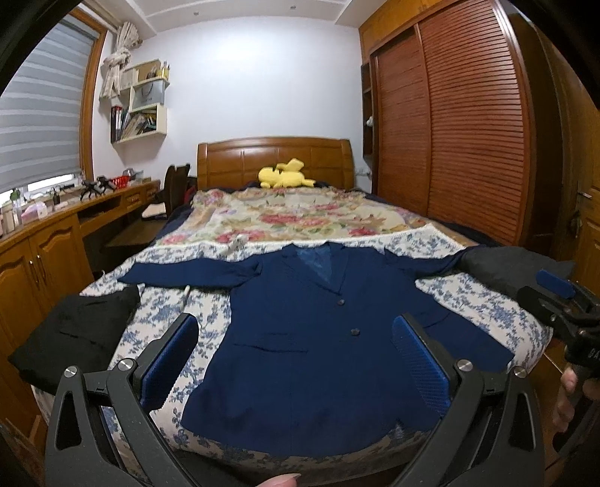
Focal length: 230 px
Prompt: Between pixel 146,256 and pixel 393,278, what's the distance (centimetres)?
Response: 81.0 cm

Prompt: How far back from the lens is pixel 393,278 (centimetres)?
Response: 55.7 cm

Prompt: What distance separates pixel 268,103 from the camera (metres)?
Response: 1.753 m

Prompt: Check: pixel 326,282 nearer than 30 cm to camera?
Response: no

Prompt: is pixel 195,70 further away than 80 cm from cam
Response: yes

